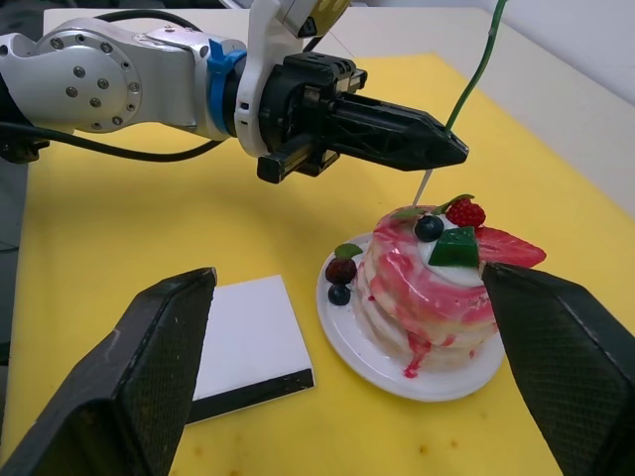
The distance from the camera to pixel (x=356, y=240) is 27 centimeters.
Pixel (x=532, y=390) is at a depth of 8 centimeters.
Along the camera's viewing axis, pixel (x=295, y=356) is 22 centimeters out.
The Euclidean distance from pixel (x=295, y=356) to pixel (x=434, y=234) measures 10 centimeters.
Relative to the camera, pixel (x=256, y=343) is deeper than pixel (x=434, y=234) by 3 centimeters.
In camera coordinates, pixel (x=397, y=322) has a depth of 20 centimeters.
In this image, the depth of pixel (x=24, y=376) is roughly 20 centimeters.
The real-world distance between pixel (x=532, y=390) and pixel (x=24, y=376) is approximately 24 centimeters.
